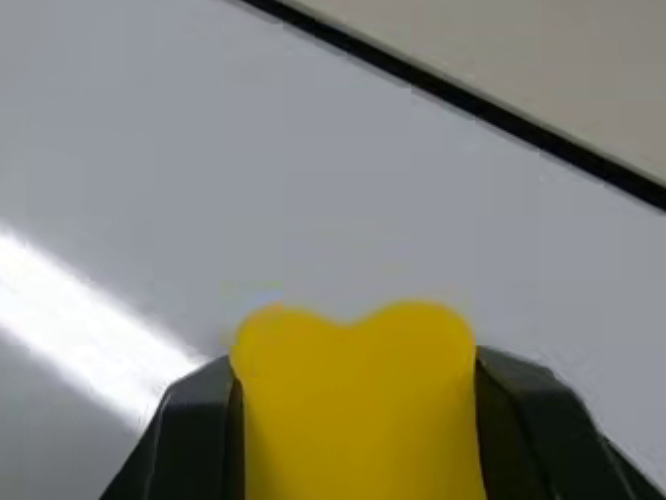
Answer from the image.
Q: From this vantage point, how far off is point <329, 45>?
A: 144 mm
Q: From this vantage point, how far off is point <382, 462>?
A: 90 mm
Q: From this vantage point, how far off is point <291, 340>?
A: 97 mm
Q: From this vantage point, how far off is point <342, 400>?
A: 93 mm
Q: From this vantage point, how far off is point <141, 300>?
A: 122 mm
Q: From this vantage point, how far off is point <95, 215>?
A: 128 mm
